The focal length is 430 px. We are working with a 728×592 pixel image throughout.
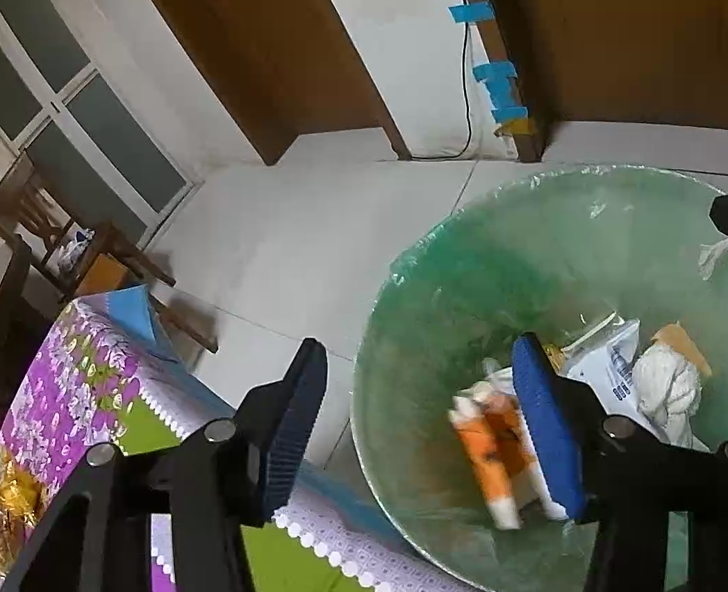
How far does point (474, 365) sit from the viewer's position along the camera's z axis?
31.8cm

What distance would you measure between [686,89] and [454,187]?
85.5 cm

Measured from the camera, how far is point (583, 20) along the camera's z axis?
93.0cm

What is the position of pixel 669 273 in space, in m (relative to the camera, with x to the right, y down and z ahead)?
(0.198, -0.010, 0.228)

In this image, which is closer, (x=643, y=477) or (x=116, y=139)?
(x=643, y=477)

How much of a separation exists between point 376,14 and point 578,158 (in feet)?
2.541

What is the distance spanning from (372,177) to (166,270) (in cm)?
115.6

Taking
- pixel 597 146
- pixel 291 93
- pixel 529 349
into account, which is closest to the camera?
pixel 529 349

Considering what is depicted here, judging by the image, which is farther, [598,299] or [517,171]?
[517,171]

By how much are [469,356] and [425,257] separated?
102mm

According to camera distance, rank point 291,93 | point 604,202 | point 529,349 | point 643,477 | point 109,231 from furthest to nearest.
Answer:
point 291,93, point 109,231, point 604,202, point 529,349, point 643,477

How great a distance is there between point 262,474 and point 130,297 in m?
0.597

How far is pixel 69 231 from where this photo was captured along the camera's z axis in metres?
1.759

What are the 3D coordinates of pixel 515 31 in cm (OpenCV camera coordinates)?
(41.3, -74.2, 97.8)

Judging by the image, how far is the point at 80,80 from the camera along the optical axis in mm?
1705

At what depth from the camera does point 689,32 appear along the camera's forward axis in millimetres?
757

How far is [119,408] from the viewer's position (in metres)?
0.304

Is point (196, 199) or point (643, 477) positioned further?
point (196, 199)

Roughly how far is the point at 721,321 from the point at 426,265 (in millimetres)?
194

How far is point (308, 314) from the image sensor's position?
1.351m

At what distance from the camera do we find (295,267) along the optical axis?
1510 millimetres

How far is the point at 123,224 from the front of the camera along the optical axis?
2.164 metres

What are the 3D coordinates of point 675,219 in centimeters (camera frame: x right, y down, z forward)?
(18.6, -4.1, 20.3)
